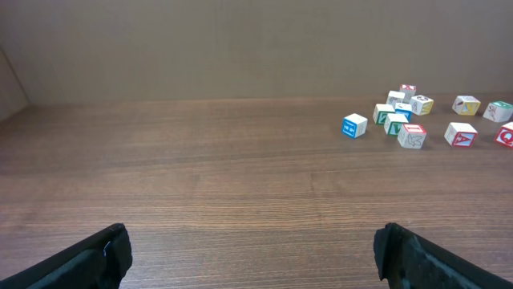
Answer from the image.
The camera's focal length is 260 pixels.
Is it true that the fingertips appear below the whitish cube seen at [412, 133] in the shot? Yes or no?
Yes.
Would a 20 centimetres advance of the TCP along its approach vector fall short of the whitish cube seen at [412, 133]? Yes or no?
Yes.
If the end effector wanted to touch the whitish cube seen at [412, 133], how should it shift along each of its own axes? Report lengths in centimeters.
right by 25.4; down by 9.7; forward by 31.8
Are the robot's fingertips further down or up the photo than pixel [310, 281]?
Up.
